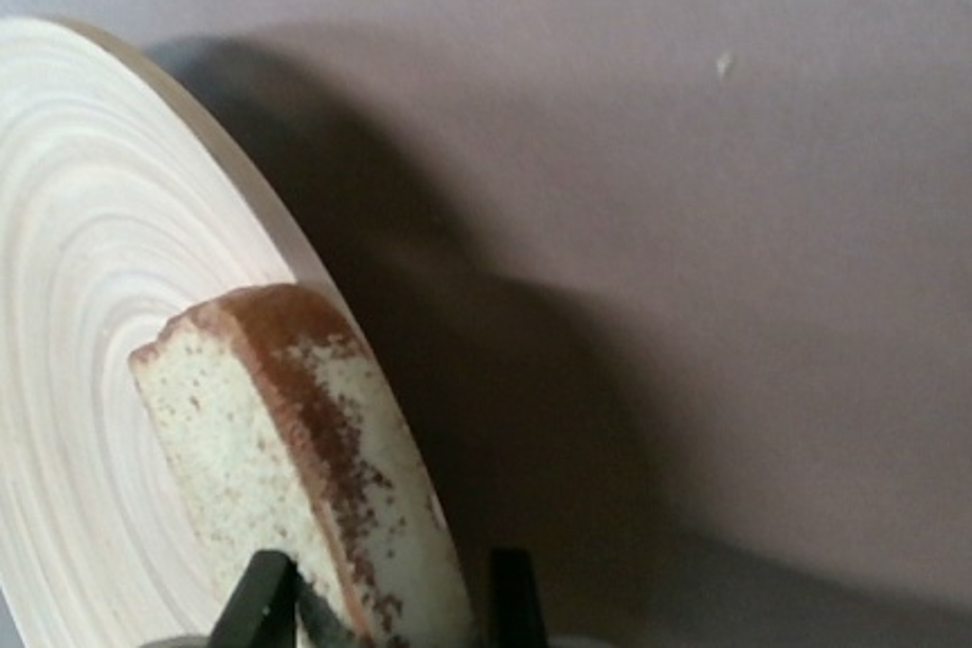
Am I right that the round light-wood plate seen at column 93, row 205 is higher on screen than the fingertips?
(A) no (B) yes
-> B
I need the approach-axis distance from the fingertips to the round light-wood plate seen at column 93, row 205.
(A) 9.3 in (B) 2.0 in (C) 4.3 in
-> C
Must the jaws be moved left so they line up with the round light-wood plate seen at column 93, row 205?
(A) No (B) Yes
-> B
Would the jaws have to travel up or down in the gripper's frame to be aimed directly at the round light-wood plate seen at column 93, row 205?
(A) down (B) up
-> B
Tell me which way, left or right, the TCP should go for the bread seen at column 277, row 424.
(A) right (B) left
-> B
